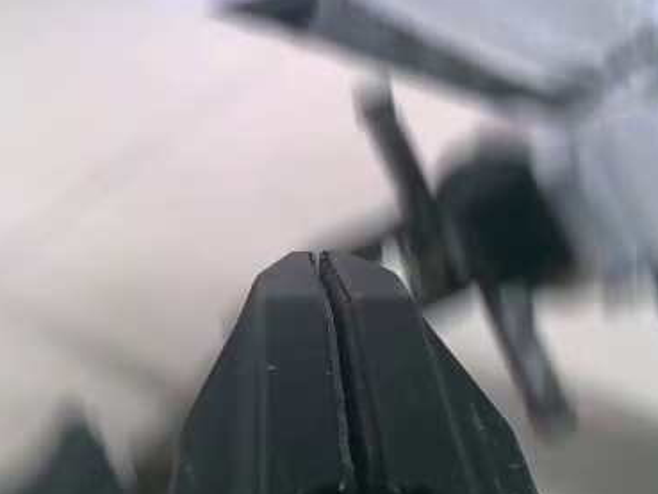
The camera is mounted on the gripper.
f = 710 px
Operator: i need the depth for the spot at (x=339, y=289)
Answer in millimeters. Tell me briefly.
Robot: Somewhere near 79 mm.
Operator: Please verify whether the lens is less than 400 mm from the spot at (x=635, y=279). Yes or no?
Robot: Yes
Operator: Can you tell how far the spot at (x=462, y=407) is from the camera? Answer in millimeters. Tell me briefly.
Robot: 67 mm, roughly.
